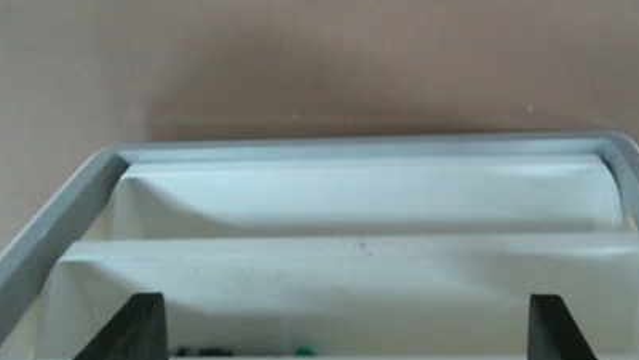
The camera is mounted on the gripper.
The axial distance from the jaws to the drawer located at (366, 194) is 16 cm.
